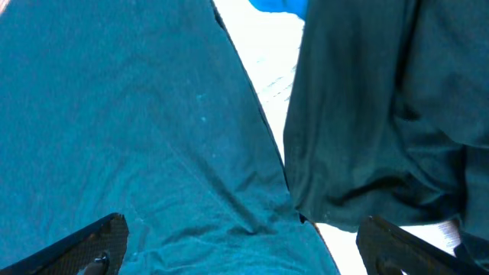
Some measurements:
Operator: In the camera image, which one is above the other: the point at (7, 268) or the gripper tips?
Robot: the gripper tips
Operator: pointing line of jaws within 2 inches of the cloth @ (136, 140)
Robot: no
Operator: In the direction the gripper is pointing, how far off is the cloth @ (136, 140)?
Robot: roughly 7.0 inches
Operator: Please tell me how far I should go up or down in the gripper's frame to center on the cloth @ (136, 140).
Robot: 1.9 inches down
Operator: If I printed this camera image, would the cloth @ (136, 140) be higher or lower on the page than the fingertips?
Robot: higher
